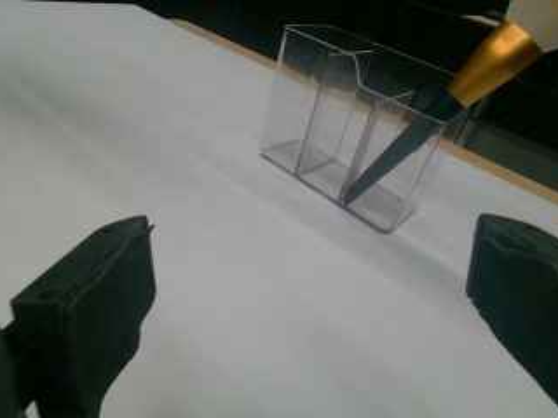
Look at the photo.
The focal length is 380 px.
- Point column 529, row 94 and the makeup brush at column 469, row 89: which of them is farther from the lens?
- Point column 529, row 94
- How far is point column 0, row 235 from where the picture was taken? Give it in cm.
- 18.8cm
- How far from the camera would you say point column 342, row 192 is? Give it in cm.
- 27.3cm
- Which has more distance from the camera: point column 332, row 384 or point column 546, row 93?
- Point column 546, row 93
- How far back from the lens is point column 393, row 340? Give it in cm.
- 19.2cm
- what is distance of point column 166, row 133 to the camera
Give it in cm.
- 31.0cm
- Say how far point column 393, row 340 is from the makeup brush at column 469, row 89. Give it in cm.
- 15.1cm
